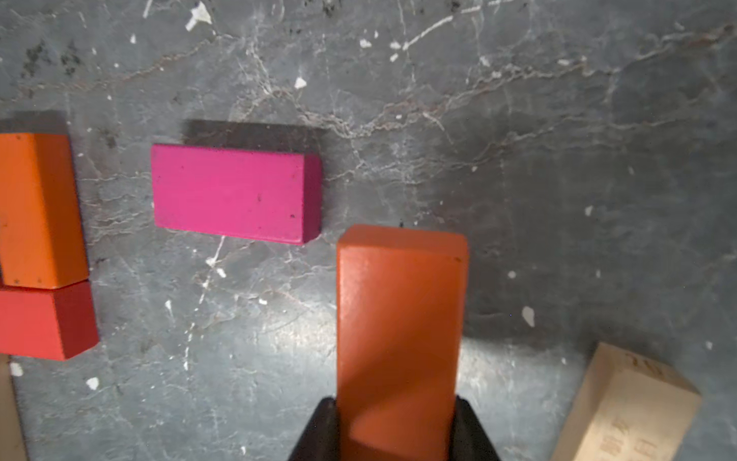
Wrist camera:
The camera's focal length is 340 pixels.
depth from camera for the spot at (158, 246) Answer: ~157 mm
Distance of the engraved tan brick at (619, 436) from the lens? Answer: ~103 mm
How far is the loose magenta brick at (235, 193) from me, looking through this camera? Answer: ~124 mm
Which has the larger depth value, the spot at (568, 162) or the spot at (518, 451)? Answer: The spot at (518, 451)
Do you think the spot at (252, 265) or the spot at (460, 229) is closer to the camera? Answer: The spot at (460, 229)
